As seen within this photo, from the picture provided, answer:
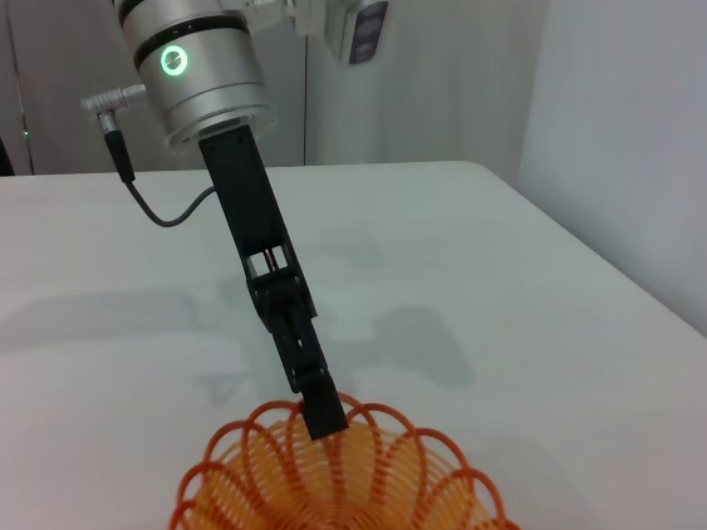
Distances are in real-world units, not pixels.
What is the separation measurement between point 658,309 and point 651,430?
17.1 centimetres

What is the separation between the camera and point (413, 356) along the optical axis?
535mm

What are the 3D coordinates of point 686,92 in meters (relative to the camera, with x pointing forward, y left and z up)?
(0.624, -0.272, 0.141)

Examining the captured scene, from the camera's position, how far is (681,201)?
0.638 metres

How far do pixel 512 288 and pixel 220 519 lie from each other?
0.377 metres

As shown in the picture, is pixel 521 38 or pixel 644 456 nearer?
pixel 644 456

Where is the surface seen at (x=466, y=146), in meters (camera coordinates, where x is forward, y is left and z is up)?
(1.354, -0.201, 0.211)

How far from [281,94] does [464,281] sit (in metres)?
1.651

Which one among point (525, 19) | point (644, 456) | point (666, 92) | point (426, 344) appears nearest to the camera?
point (644, 456)

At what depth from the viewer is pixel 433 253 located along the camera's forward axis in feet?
2.248

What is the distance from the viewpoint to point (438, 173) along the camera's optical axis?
2.861ft

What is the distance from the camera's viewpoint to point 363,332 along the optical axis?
556 mm

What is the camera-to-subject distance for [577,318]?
0.603 metres

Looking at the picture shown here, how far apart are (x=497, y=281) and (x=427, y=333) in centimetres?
11.3

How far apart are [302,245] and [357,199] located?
131 mm

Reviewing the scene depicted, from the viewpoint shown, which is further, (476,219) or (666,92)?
(476,219)

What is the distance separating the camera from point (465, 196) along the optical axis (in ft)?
2.676

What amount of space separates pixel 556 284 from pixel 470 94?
0.737 m

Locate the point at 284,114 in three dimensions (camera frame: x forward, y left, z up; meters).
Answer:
(2.218, 0.200, 0.435)

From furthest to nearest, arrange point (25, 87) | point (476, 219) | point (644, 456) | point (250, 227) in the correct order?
point (25, 87), point (476, 219), point (644, 456), point (250, 227)

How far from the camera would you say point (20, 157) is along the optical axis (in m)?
2.051

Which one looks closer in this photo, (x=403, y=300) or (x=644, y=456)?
(x=644, y=456)

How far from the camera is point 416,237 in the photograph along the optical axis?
28.03 inches
